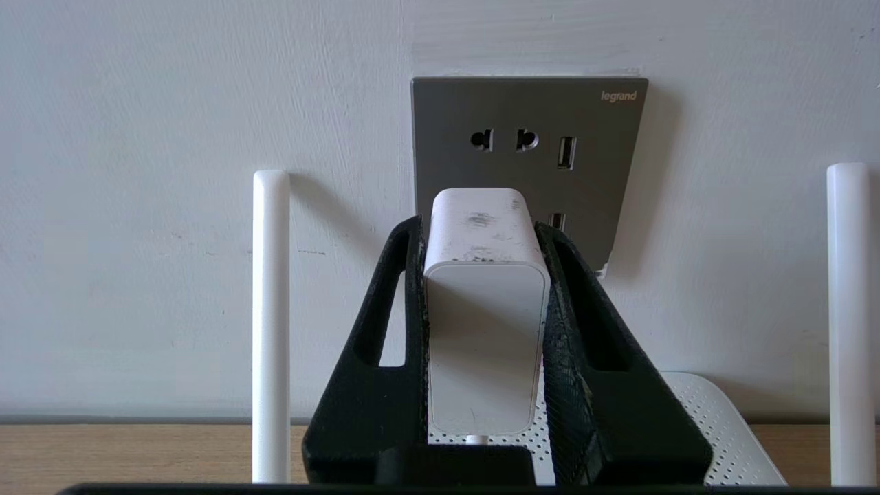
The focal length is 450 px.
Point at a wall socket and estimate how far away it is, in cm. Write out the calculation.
Position in the image: (533, 135)
Endpoints: (415, 171), (628, 174)
Apparent size = √((628 - 415)² + (174 - 171)²) = 213 px
Real size ≈ 8.2 cm
Depth = focal length × real size / apparent size = 450 × 8.2 / 213 = 17.3 cm
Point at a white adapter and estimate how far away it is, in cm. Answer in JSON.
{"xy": [487, 277], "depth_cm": 10.2}
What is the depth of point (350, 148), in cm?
17.8
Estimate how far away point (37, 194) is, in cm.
19.3
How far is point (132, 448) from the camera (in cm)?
23.4
